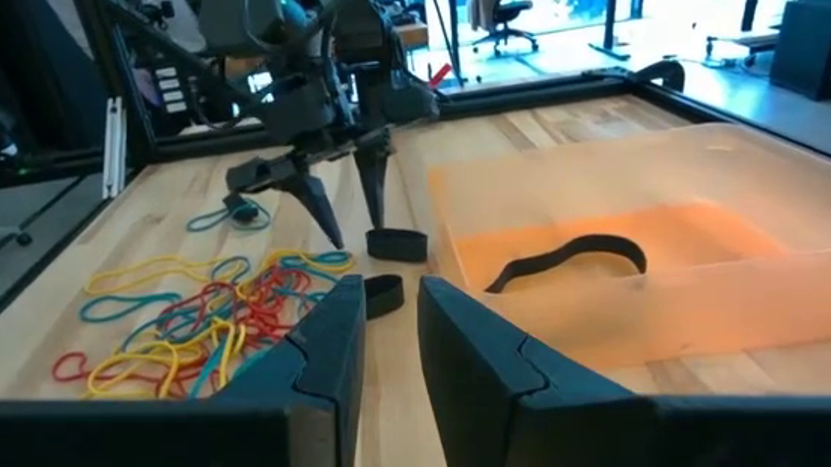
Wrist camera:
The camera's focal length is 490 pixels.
Give me the side offset to the orange translucent bin at pixel (708, 190), measured from the fingertips. Measure in cm. No need to be exact. Tell me briefly. My estimate is 29 cm right.
Suppose you drive the end effector forward by 10 cm. Would you still come up short of the orange translucent bin at pixel (708, 190)? True or false? true
